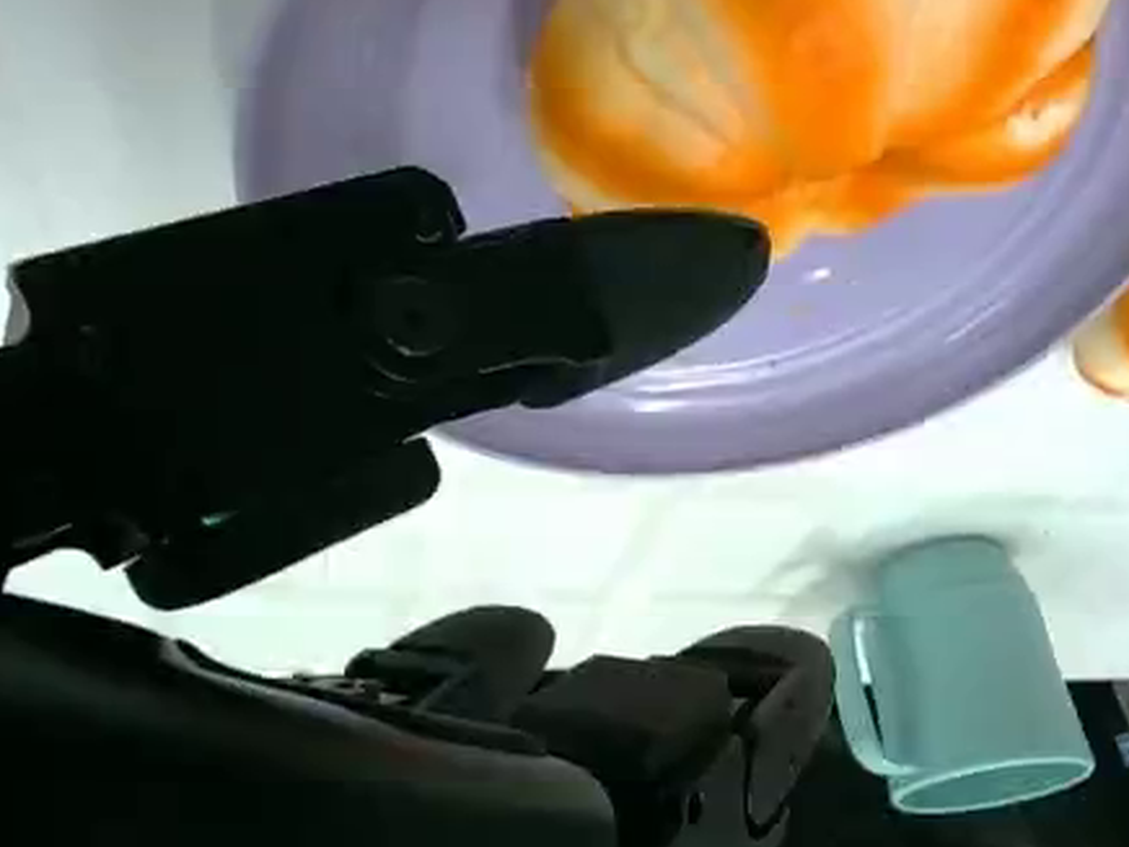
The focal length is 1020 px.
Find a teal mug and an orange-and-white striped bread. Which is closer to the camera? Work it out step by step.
Teal mug: at (956, 674), depth ≈ 37.9 cm
Orange-and-white striped bread: at (842, 40), depth ≈ 14.2 cm
Comparison: 14.2 < 37.9
Closer: orange-and-white striped bread
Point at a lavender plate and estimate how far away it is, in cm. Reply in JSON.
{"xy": [842, 379], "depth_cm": 27.8}
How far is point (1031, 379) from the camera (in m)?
0.312
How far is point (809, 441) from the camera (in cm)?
28.4
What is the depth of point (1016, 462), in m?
0.357
